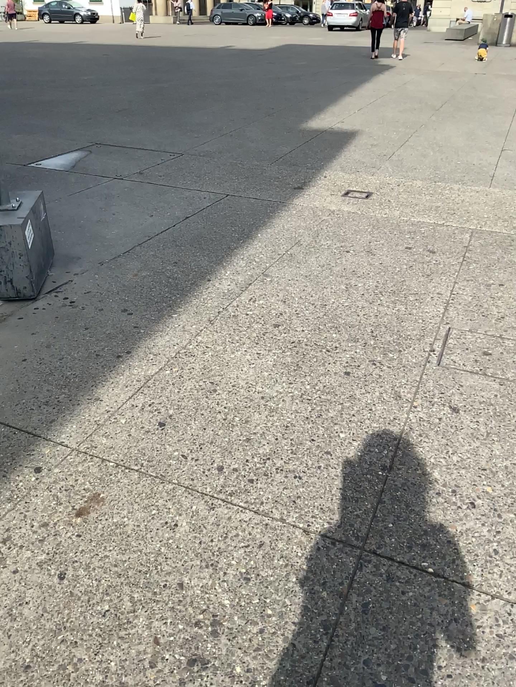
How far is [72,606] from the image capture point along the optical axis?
5.32 ft

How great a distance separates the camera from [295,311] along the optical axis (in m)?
3.18

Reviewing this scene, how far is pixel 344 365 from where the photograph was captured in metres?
2.71

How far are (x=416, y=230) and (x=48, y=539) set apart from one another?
3.45m

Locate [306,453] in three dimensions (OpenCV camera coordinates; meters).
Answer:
(0.19, 0.45, 2.18)

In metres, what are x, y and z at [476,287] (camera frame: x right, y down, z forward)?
(1.32, -0.29, 3.44)

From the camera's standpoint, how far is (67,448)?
2.19m

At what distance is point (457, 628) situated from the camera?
157 cm

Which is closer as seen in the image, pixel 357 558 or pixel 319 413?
pixel 357 558

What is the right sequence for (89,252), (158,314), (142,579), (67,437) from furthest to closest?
(89,252), (158,314), (67,437), (142,579)

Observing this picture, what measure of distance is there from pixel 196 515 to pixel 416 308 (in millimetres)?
1867

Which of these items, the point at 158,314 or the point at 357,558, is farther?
the point at 158,314

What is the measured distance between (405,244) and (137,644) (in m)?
3.27

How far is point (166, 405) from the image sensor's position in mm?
2430

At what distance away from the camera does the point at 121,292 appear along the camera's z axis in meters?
3.37

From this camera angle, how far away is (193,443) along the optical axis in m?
2.23

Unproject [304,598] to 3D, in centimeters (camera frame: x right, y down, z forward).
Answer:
(13, 75, 164)

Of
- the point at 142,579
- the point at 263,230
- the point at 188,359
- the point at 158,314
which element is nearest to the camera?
the point at 142,579

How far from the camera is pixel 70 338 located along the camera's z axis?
291 cm

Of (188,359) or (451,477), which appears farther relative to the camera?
(188,359)

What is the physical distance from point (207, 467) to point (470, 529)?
3.04ft

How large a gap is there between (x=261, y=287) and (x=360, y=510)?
1.78m

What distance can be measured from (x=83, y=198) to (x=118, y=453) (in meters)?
3.41
